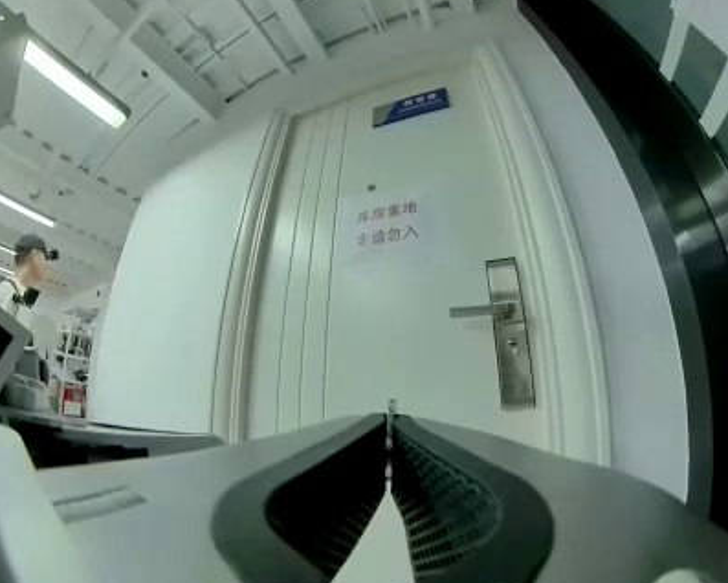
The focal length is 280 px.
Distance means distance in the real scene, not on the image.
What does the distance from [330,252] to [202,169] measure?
1.130m

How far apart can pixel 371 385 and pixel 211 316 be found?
2.083ft

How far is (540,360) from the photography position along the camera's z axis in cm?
47.5

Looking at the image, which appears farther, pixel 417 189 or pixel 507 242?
pixel 417 189

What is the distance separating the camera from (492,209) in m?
0.627

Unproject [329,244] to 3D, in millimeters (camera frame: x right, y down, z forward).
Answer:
(-107, -141, 836)

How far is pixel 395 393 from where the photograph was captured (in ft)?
2.038

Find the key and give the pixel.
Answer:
(391, 422)

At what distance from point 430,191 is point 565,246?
0.390m

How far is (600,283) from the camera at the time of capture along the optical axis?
438 mm

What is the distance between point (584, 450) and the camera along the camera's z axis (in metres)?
0.374

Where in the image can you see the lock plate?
(507,336)

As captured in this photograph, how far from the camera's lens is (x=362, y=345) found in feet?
2.278

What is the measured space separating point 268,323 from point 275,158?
2.236ft

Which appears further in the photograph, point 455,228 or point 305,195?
point 305,195

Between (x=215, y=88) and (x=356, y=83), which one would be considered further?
(x=215, y=88)

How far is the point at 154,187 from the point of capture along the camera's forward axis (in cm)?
174.5

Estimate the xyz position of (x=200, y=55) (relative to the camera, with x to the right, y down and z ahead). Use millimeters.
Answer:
(-1076, -1443, 1304)

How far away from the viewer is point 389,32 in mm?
1085
